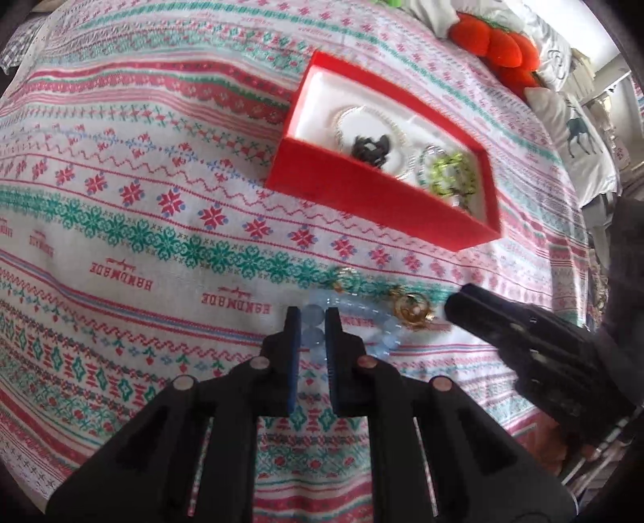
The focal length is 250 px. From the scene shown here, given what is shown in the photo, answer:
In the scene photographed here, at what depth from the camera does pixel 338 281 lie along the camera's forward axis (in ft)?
0.501

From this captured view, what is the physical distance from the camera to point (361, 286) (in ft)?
0.515

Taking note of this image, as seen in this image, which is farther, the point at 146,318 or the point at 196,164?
the point at 196,164

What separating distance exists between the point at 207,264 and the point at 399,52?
1.124 ft

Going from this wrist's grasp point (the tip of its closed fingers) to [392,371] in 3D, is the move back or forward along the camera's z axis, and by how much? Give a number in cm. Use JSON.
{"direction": "back", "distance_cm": 5.8}

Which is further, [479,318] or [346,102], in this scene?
[346,102]

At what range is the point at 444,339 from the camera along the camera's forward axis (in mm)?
166

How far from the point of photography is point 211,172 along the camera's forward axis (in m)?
0.138

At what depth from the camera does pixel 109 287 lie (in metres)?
0.100

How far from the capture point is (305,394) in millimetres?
129

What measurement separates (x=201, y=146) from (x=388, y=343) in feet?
0.585

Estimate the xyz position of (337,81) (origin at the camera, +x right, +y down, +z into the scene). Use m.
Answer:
(0.019, -0.121, 0.145)

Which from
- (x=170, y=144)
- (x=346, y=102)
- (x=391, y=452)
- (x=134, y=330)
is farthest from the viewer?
(x=346, y=102)

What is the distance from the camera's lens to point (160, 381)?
101 millimetres

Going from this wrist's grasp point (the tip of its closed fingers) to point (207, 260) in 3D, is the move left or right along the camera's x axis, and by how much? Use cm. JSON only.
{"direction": "left", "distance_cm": 5.7}

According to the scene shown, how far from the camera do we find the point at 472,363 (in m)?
0.176

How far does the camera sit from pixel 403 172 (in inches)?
5.99

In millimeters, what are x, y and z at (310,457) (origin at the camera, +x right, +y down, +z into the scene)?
(-1, 120, 110)

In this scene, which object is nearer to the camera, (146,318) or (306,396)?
(146,318)

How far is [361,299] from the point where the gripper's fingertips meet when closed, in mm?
42

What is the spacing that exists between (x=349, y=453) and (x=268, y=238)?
144 mm

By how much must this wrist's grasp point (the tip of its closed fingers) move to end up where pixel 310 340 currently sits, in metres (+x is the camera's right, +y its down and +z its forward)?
(0.000, 0.015, 0.004)

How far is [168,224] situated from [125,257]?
3.1 centimetres

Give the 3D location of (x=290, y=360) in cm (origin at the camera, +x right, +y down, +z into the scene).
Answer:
(-0.7, 3.7, 7.9)

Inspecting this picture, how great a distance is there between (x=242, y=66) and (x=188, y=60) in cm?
4.9

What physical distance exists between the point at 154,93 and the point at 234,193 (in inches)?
4.13

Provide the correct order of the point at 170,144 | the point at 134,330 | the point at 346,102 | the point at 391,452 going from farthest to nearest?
the point at 346,102, the point at 170,144, the point at 134,330, the point at 391,452
